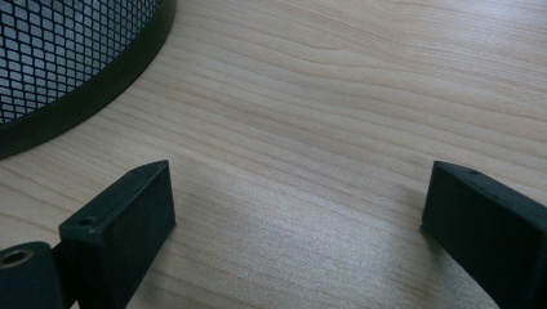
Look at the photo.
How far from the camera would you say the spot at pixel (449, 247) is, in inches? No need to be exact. Roughly 3 inches
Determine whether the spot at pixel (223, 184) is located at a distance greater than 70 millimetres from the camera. Yes
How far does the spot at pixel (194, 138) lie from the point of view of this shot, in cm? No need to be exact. Roughly 12 centimetres
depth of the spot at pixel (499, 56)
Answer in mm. Roughly 143 millimetres
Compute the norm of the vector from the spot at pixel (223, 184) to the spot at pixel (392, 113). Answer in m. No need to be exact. Roughly 0.08 metres
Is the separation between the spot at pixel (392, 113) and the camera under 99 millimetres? No
